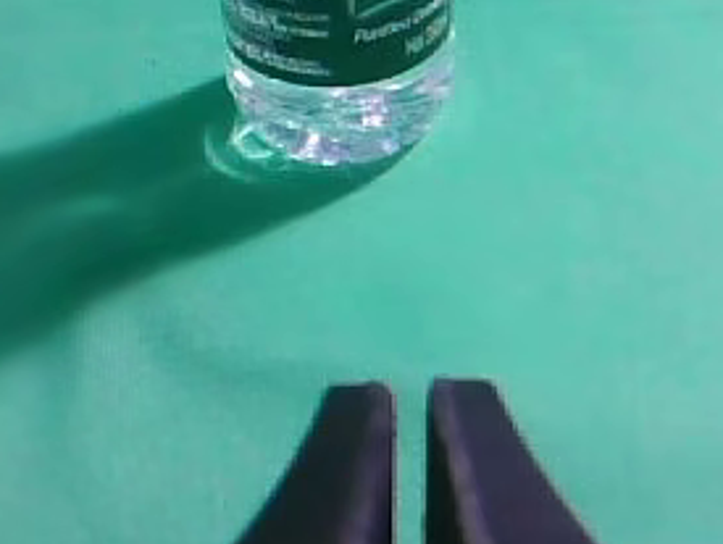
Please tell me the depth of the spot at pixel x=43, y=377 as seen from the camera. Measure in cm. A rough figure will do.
The distance between the lens and the spot at pixel x=43, y=377 is 29 cm.
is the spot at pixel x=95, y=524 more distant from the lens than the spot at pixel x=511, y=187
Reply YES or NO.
NO.
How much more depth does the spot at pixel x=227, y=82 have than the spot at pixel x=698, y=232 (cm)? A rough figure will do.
Relative to the spot at pixel x=698, y=232, the spot at pixel x=227, y=82 is further back by 5 cm.
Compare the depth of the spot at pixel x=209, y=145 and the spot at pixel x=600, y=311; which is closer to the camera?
In this photo, of the spot at pixel x=209, y=145 and the spot at pixel x=600, y=311, the one closer to the camera is the spot at pixel x=600, y=311.
